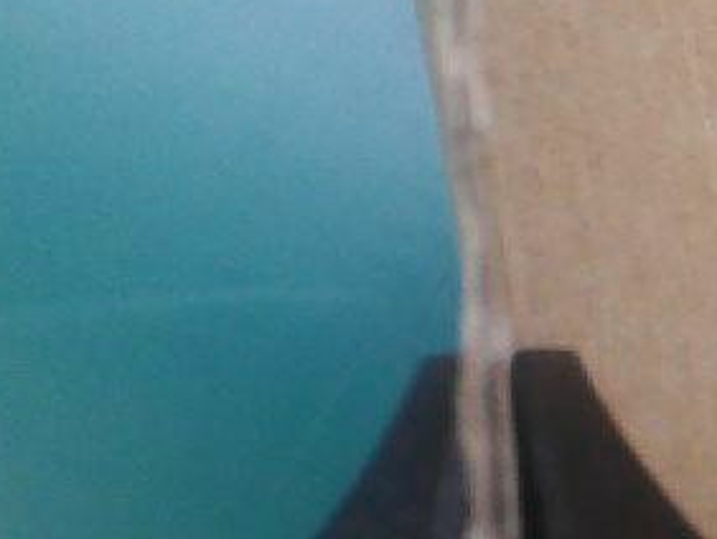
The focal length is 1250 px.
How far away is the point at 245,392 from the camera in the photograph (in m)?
0.26

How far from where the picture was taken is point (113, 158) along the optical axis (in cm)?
26.6

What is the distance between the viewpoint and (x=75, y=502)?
0.893 ft

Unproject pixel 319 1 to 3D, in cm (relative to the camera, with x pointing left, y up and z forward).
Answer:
(0.8, 5.5, 25.4)

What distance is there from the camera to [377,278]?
25.5cm

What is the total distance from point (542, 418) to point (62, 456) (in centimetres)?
18.8

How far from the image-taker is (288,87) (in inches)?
10.09

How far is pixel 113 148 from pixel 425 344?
0.251 feet

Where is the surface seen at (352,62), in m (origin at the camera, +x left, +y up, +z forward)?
(0.002, 0.042, 0.253)

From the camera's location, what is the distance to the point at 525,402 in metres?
0.10

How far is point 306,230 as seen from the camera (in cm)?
25.8

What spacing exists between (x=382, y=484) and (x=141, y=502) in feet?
0.60

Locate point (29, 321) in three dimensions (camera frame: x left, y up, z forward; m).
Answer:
(0.067, -0.010, 0.273)

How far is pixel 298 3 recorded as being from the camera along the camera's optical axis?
0.836 ft

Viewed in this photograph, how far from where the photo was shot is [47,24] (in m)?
0.27
